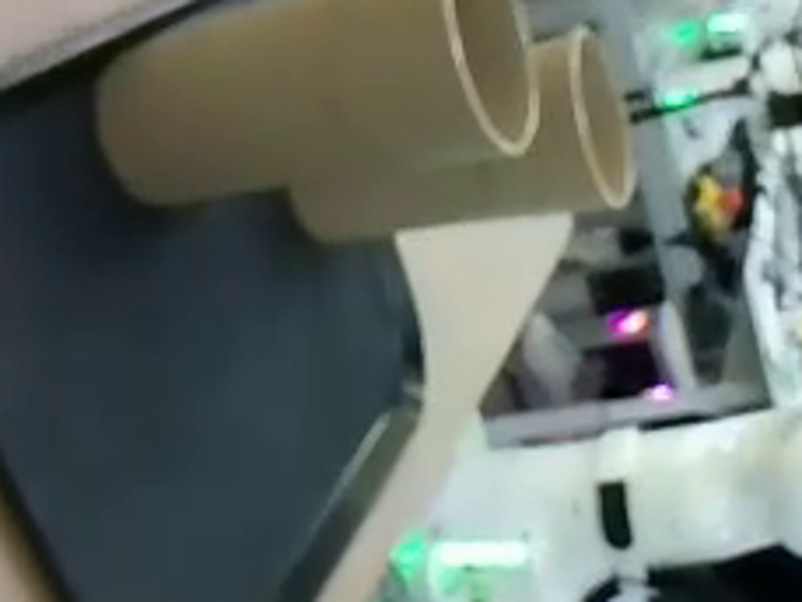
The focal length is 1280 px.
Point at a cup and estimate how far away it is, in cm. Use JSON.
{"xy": [390, 68], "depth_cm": 42.9}
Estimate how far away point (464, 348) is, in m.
0.817
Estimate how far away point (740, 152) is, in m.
2.573
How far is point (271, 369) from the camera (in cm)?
58.5
